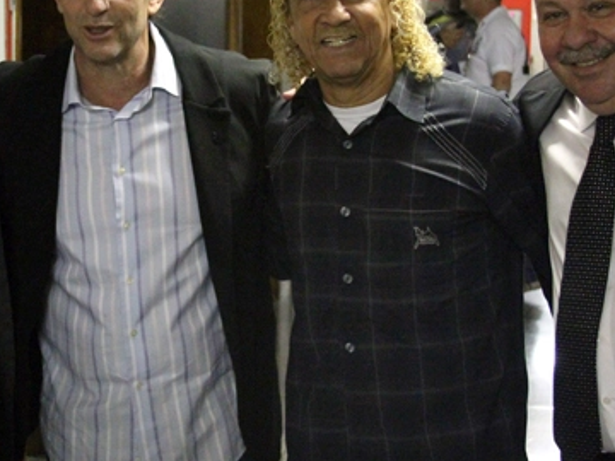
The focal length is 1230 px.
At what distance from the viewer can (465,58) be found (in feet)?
25.8

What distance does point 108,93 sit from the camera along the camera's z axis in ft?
7.85

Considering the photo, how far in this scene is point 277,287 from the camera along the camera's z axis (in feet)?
23.0

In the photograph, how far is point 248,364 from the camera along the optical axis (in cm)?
241

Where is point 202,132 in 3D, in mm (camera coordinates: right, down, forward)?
(-205, -192, 2388)

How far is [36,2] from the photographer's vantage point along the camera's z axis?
4.61 metres

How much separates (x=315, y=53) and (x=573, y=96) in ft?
1.58

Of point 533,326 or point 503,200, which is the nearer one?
point 503,200

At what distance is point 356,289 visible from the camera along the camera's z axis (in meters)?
2.17

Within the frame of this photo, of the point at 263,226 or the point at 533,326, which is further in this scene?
the point at 533,326

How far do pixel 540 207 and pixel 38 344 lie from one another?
1.01m

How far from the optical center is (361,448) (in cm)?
218

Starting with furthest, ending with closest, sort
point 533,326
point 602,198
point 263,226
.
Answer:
1. point 533,326
2. point 263,226
3. point 602,198

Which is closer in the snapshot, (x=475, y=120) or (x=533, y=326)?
(x=475, y=120)

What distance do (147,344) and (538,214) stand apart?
762mm

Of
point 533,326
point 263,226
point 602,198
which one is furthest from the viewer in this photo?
point 533,326

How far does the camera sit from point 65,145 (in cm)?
239

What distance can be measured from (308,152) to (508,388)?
556 millimetres

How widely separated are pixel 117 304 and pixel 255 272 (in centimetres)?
29

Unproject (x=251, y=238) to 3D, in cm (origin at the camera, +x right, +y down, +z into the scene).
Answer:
(-11, 1, 241)

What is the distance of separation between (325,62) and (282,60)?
0.24 meters

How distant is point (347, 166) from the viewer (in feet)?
7.21

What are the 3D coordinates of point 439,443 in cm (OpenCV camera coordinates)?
(23, 37, 216)
